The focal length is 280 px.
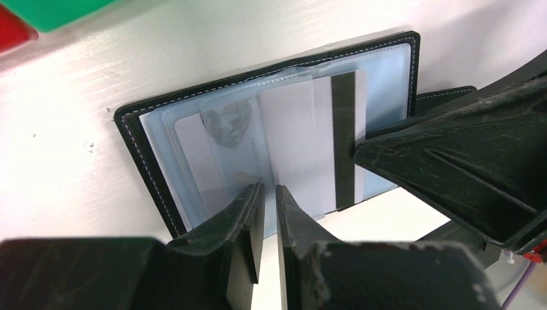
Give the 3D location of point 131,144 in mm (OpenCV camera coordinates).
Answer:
(-63, -6, 120)

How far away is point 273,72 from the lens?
133 millimetres

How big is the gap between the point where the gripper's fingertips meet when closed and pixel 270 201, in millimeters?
13

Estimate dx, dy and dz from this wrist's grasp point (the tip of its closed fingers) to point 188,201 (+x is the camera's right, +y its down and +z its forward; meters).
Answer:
(-0.040, 0.005, -0.011)

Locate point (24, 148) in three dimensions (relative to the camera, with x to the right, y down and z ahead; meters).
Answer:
(-0.099, -0.004, 0.108)

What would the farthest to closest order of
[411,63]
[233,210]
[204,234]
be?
[411,63]
[233,210]
[204,234]

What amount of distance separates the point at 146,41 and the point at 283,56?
60mm

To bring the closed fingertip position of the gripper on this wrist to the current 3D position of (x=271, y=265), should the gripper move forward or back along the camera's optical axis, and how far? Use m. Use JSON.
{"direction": "forward", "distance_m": 0.048}

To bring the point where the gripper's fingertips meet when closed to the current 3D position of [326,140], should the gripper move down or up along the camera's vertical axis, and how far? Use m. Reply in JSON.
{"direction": "up", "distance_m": 0.026}

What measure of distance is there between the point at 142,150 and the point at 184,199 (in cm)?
3.2

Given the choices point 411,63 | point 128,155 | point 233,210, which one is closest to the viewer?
point 233,210

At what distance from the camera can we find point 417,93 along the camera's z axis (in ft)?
0.598

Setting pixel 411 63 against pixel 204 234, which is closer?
pixel 204 234

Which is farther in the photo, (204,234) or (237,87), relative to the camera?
(237,87)

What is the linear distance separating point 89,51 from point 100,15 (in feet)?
0.044

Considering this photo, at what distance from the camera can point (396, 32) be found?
0.509 feet

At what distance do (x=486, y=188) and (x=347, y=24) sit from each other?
0.336ft

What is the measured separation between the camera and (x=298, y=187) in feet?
0.524

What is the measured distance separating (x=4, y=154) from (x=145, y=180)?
0.051 meters

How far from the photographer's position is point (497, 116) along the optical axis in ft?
0.376

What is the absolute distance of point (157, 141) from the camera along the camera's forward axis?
121 millimetres

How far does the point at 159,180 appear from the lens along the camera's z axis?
0.129 m

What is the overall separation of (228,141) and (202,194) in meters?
0.031

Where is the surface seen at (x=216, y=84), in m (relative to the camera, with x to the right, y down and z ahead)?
(-0.027, -0.033, 0.125)

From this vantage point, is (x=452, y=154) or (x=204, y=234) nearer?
(x=204, y=234)

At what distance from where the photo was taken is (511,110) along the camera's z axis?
0.113m

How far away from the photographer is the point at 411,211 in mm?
241
